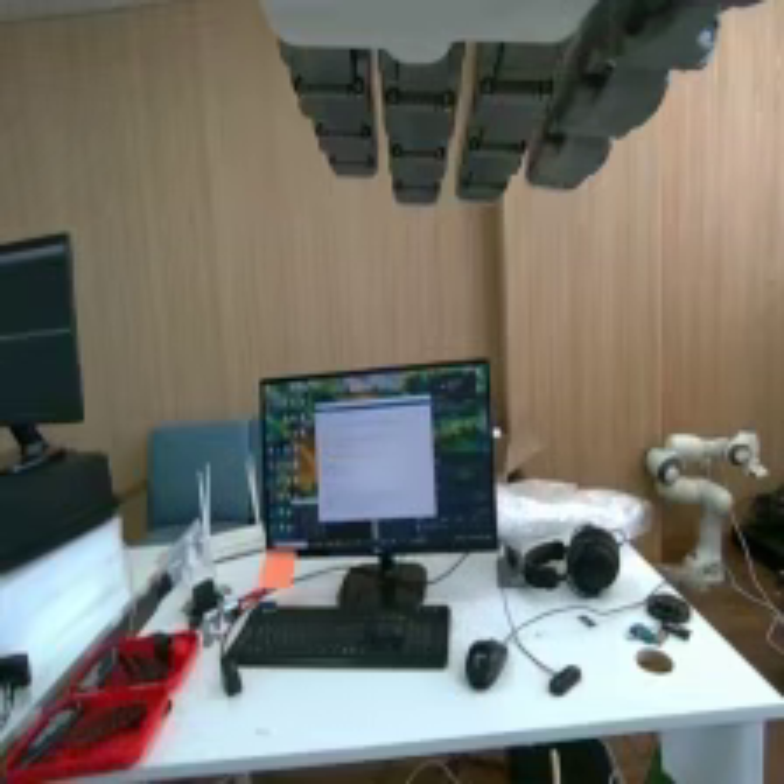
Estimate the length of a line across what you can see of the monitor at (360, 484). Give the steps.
Actual span ≈ 53.8 cm
Edges: (263, 489), (490, 479)
Apparent span = √((490 − 263)² + (489 − 479)²) = 227 px
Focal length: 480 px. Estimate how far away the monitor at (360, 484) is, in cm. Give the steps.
Depth = focal length × actual span ÷ apparent span = 480 × 53.8 ÷ 227 = 113.8 cm
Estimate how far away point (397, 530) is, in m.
1.105
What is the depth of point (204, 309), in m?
2.810
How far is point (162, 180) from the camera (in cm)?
275.6
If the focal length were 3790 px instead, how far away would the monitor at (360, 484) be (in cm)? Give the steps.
Depth = focal length × actual span ÷ apparent span = 3790 × 53.8 ÷ 227 = 898.2 cm
